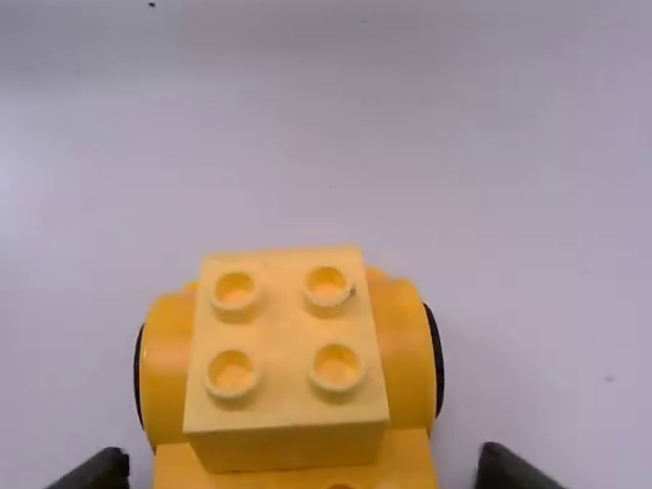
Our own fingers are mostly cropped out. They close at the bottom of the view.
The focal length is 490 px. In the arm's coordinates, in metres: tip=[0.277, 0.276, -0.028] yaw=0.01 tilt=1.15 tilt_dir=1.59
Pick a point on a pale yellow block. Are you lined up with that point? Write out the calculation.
Pale yellow block: pixel (286, 362)
Going straight down, the gripper lands at: (303, 473)
Error right in the picture: about -0.002 m
Error up in the picture: about 0.007 m
Picture right, in the arm's axes = (cos(yaw), sin(yaw)) = (cos(0.01), sin(0.01)) = (1.000, 0.010)
Picture up, in the arm's axes = (-sin(yaw), cos(yaw)) = (-0.010, 1.000)
Move = error right * picture right + error up * picture up = -0.002 * (1.000, 0.010) + 0.007 * (-0.010, 1.000) = (-0.002, 0.007) m
Target = tip + move = (0.277, 0.276) + (-0.002, 0.007) = (0.275, 0.283) m
Length of the move = sqrt((-0.002)^2 + 0.007^2) = 0.007 m
Lined up (within 0.02 m)? 0.007 < 0.02, so yes
